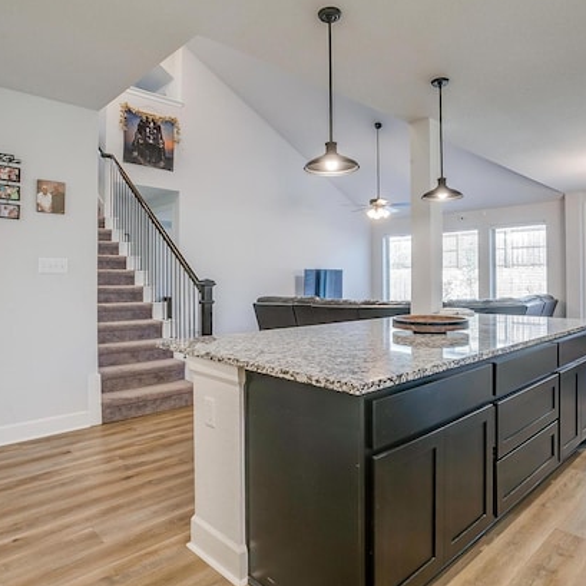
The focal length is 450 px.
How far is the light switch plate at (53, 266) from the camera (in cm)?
334.2
